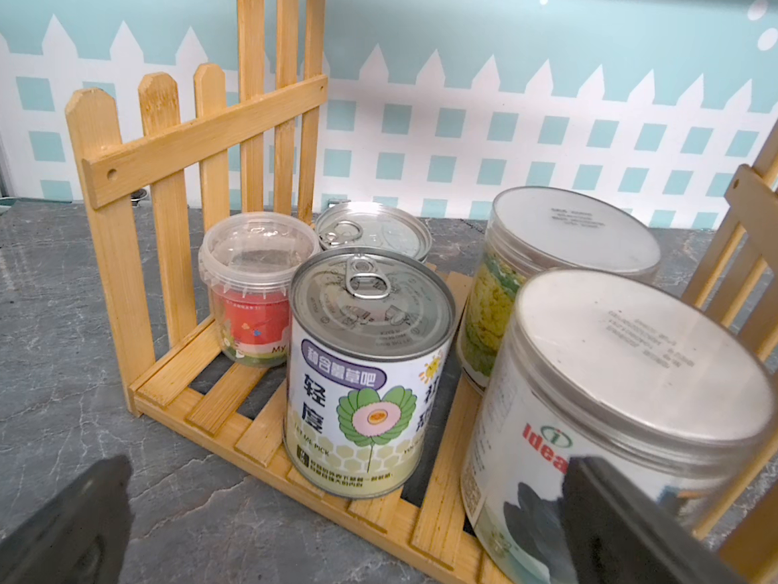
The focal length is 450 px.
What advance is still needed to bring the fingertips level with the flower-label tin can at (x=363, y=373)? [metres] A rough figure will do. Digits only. 0.07
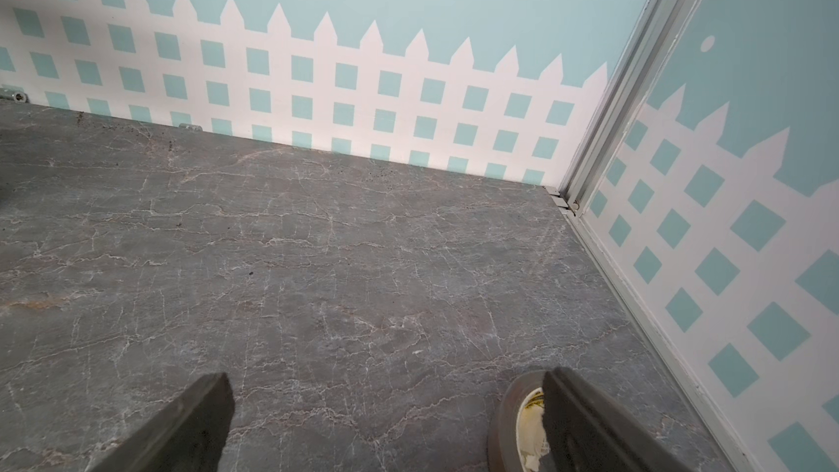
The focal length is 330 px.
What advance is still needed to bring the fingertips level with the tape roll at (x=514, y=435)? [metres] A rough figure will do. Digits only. 0.05
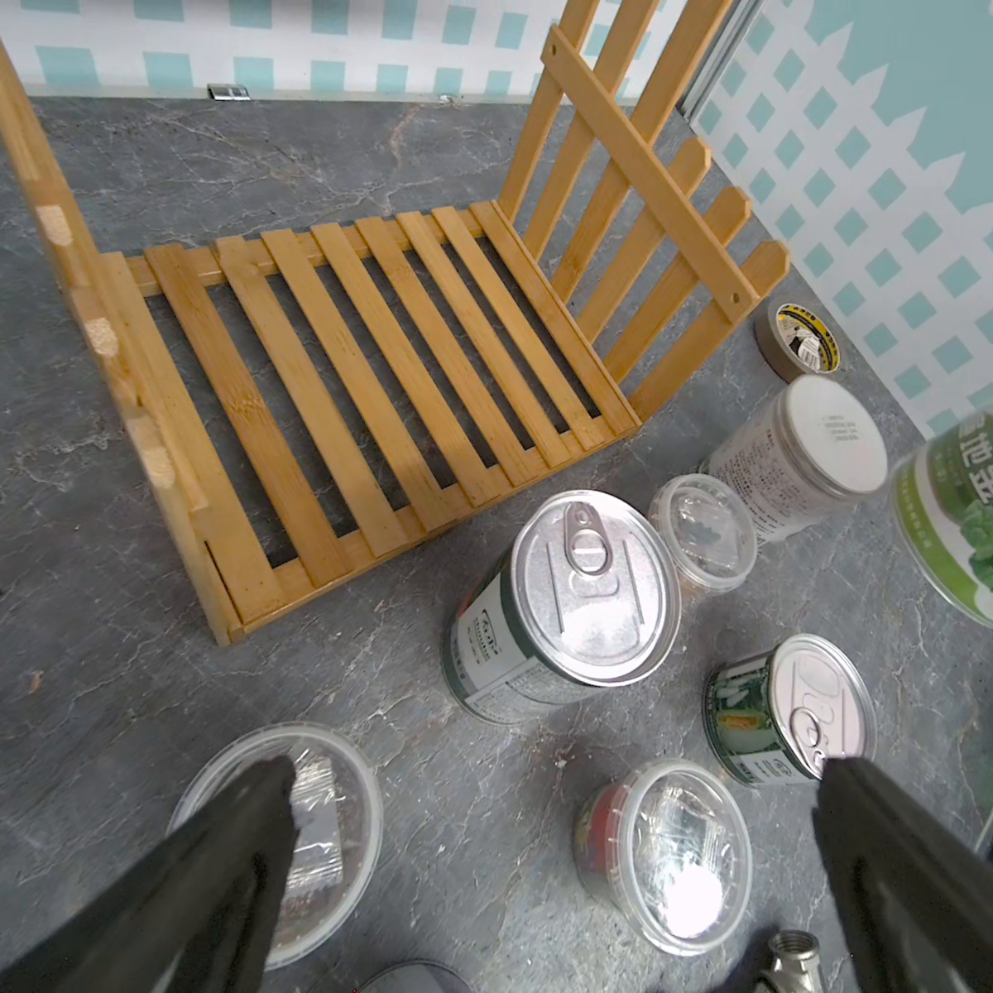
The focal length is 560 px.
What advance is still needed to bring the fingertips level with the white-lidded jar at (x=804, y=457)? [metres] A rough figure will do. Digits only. 0.25
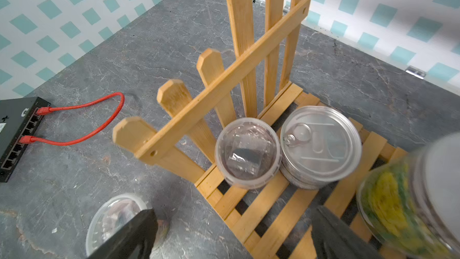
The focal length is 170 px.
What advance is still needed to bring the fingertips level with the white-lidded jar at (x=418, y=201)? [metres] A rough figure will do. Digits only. 0.02
